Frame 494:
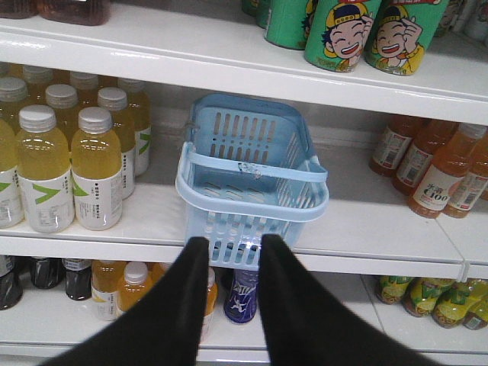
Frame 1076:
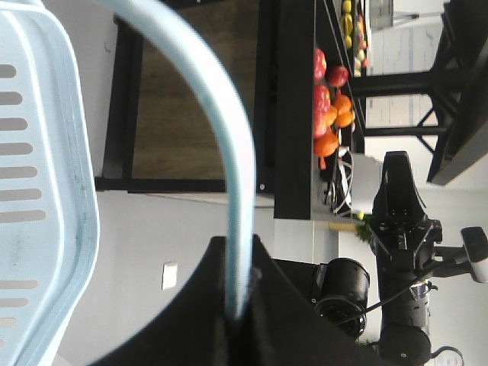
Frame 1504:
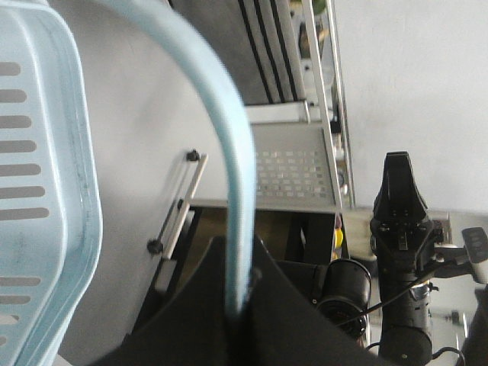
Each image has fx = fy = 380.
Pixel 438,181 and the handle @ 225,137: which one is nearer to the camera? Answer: the handle @ 225,137
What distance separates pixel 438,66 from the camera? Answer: roughly 0.909m
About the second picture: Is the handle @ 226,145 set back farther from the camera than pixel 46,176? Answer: no
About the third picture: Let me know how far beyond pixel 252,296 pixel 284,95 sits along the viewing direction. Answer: roughly 0.988m
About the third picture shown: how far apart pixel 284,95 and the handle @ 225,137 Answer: roughly 1.024m
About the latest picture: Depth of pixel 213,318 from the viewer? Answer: roughly 0.076m
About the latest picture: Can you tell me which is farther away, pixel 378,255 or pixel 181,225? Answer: pixel 181,225
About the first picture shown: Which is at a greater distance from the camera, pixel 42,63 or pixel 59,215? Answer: pixel 59,215
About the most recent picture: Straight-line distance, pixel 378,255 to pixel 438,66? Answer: roughly 0.673m
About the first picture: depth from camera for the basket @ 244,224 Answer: roughly 0.485m
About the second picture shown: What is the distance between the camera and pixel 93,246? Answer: roughly 0.264m
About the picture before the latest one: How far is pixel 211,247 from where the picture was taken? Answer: roughly 0.105m
